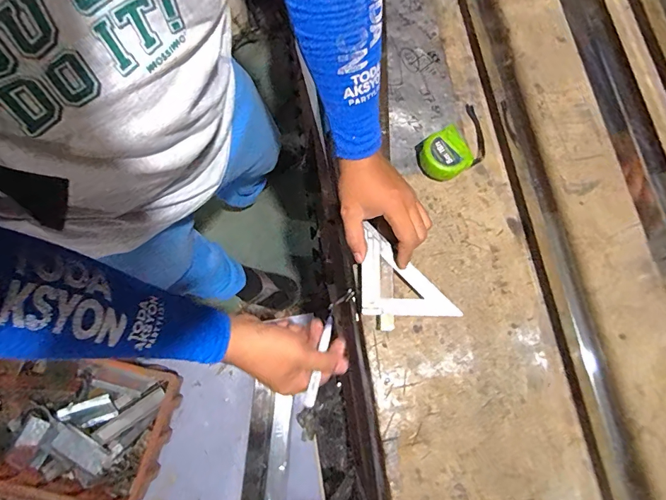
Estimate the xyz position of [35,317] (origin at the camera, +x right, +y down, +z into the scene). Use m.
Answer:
(-0.220, 0.050, 0.300)

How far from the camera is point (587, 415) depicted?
1.631ft

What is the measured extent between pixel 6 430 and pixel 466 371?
1275mm

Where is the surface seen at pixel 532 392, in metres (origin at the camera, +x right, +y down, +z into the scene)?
(0.252, 0.180, 0.517)

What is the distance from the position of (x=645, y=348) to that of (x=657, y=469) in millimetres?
146

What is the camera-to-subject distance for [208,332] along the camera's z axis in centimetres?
41.2

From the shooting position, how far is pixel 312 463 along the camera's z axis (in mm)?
1180

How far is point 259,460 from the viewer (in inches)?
45.67

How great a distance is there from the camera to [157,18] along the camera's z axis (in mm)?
274

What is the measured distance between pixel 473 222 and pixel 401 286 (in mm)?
139

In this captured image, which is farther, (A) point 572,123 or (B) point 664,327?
(A) point 572,123

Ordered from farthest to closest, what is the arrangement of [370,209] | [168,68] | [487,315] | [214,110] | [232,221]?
[232,221] → [487,315] → [370,209] → [214,110] → [168,68]

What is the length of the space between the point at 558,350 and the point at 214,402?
39.14 inches

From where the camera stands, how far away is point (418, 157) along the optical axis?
0.584 m

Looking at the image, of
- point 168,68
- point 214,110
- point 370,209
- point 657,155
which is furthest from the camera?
point 657,155

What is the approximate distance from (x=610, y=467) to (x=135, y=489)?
104.6cm

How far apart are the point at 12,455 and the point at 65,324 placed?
1.112 m

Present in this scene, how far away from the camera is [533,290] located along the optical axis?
55.3 cm

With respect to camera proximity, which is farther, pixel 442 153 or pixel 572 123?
pixel 572 123

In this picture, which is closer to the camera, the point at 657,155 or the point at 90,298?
the point at 90,298

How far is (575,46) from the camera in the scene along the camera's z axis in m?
0.658

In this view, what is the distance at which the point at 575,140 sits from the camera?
0.620 metres

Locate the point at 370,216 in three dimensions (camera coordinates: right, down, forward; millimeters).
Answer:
(45, -41, 496)
